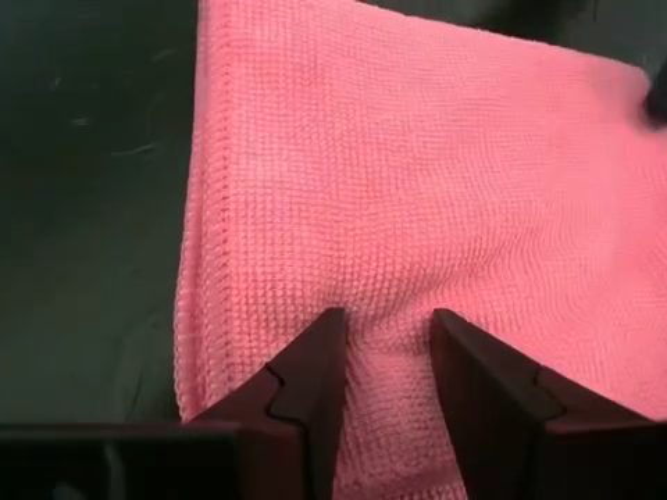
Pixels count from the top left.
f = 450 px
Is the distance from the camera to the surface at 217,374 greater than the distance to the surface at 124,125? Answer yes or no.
No.
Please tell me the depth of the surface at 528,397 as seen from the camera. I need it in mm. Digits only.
63
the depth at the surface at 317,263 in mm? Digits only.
111
